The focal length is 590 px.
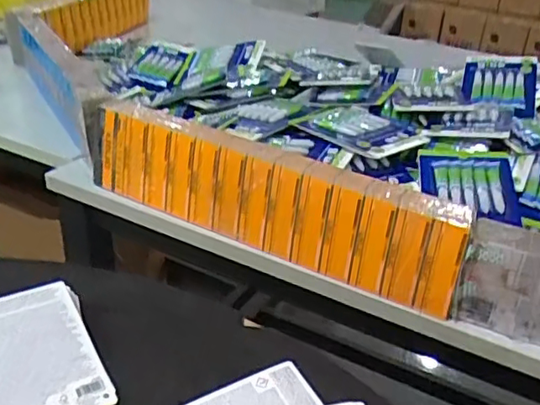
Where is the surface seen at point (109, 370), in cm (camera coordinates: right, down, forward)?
(-14.9, 15.7, 55.1)

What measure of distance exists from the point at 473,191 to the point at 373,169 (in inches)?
5.15

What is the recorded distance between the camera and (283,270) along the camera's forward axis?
2.371 ft

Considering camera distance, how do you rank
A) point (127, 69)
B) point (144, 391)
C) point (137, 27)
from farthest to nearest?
point (137, 27) > point (127, 69) > point (144, 391)

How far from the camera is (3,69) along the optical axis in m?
1.253

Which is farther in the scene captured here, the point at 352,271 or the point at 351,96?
the point at 351,96

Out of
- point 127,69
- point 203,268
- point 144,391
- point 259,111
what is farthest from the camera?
point 127,69

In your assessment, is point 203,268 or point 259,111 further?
point 259,111

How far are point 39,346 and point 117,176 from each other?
31.7cm

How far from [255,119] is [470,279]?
0.425 m

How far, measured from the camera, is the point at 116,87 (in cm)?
113.1

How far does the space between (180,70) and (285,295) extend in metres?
0.622

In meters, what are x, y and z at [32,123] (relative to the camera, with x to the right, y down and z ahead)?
(-0.400, -0.132, 1.001)

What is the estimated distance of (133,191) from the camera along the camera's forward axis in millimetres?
819

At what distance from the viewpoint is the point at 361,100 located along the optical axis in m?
0.917

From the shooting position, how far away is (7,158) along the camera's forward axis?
3.285 feet

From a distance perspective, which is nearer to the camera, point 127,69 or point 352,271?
point 352,271

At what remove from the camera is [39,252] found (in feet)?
4.423

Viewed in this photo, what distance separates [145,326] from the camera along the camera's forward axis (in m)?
0.603

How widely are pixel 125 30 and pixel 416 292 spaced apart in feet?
4.031

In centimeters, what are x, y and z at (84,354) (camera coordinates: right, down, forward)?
(-17.4, 14.3, 55.8)

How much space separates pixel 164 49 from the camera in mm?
1196

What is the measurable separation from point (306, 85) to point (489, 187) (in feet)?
1.318
